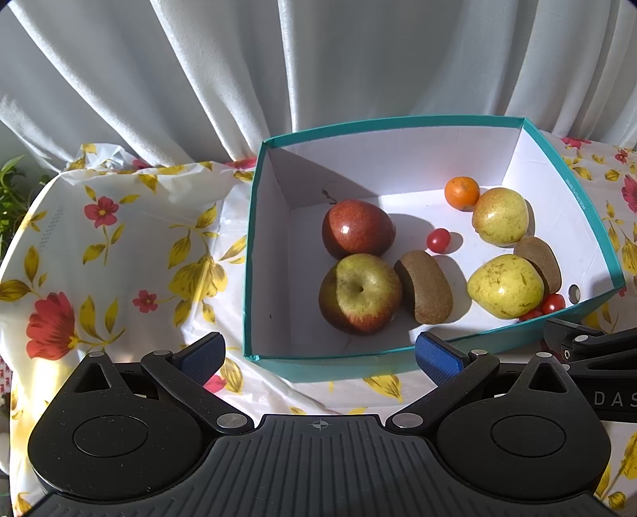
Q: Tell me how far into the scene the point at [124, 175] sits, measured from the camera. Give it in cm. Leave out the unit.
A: 29.4
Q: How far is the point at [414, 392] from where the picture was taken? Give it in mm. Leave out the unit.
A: 233
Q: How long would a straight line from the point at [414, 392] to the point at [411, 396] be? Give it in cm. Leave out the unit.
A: 0.5
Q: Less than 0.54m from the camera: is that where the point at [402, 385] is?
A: Yes
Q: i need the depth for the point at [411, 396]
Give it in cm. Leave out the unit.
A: 23.2
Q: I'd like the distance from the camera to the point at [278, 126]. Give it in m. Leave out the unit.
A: 0.373
